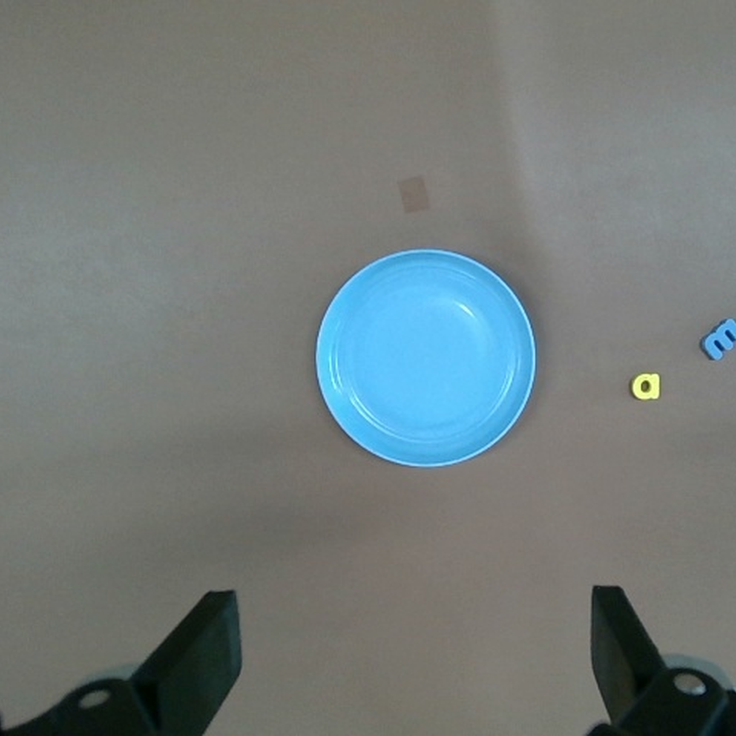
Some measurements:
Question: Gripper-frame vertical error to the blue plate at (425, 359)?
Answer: In gripper coordinates, the vertical correction needed to align with the blue plate at (425, 359) is 42 mm up.

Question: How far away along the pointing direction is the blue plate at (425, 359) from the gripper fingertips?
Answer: The fingertips would draw even with the blue plate at (425, 359) after a forward move of 397 mm.

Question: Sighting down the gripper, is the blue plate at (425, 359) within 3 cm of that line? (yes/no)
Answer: no

